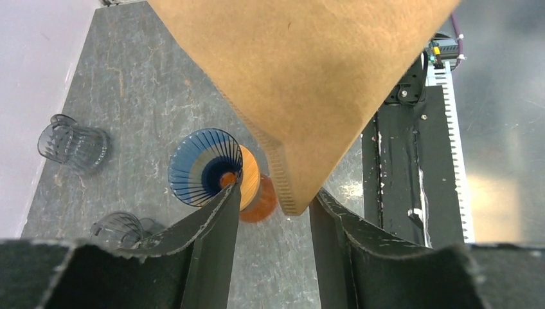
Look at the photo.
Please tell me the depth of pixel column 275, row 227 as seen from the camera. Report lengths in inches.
19 inches
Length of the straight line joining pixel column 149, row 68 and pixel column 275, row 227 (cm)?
48 centimetres
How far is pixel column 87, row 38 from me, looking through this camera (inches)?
29 inches
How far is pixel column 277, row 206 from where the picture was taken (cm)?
49 centimetres
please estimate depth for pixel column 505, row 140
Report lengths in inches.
17 inches
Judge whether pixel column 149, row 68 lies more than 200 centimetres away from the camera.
no
